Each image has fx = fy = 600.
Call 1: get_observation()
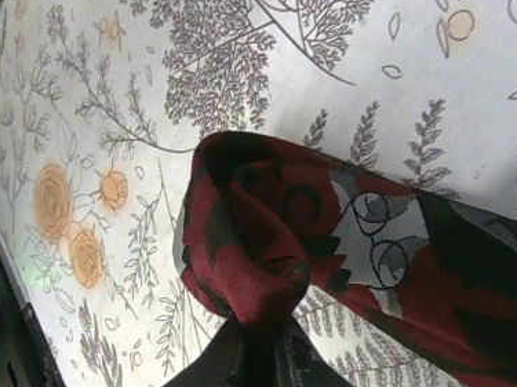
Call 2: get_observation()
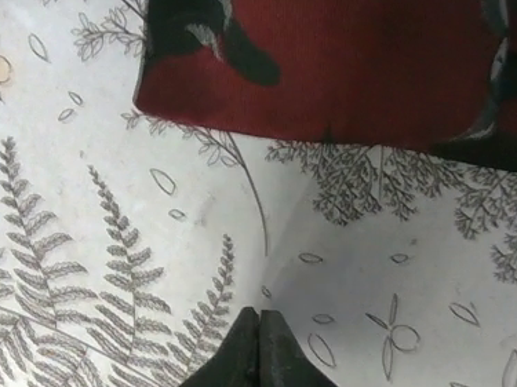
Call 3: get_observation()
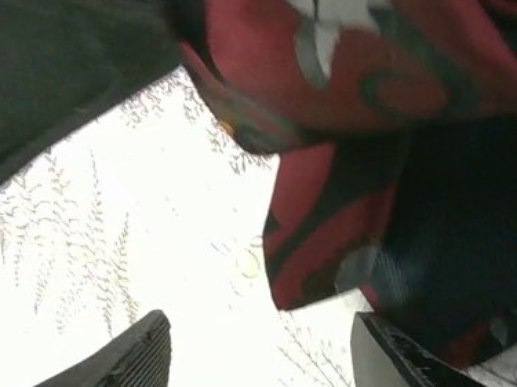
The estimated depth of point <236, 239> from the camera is 18 centimetres.
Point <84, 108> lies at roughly 10 centimetres from the camera.
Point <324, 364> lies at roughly 16 centimetres from the camera.
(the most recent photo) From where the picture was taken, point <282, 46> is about 9 centimetres away.
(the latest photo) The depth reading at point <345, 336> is 15 centimetres.
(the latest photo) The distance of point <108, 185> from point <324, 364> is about 10 centimetres.
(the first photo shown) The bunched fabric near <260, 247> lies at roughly 15 centimetres from the camera.
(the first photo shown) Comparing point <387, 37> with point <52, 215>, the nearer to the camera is point <387, 37>.
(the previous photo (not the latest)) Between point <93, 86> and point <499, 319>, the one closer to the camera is point <499, 319>.
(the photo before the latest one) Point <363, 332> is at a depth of 14 centimetres.
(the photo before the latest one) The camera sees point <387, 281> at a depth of 14 centimetres.
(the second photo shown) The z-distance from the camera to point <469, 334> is 13 centimetres.
